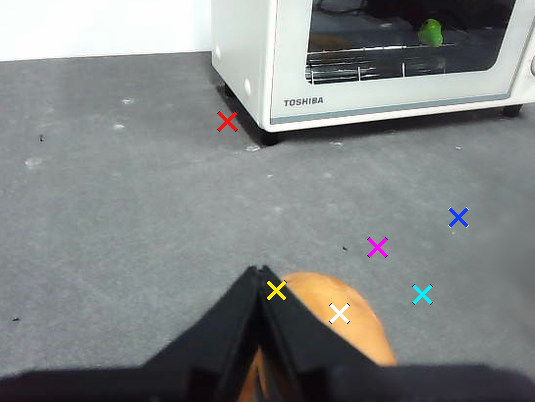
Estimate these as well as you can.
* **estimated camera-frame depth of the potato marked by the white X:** 21 cm
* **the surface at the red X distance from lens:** 52 cm
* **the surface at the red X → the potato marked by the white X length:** 35 cm
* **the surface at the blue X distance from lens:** 38 cm
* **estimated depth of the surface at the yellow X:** 11 cm
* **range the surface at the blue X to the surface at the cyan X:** 11 cm
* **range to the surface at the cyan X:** 30 cm
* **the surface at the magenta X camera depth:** 34 cm
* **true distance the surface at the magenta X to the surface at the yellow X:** 24 cm
